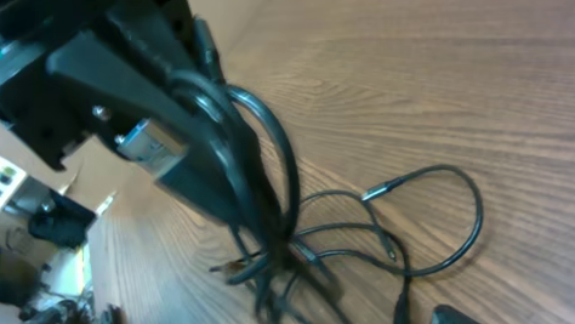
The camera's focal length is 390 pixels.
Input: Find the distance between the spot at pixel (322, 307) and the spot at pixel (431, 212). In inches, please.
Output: about 5in
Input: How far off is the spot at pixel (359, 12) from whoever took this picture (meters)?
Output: about 0.67m
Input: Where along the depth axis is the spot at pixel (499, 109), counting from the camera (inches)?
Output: about 15in
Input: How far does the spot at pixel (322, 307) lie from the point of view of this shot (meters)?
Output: about 0.37m
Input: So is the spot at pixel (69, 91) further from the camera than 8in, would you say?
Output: nope
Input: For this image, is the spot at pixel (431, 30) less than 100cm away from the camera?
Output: yep
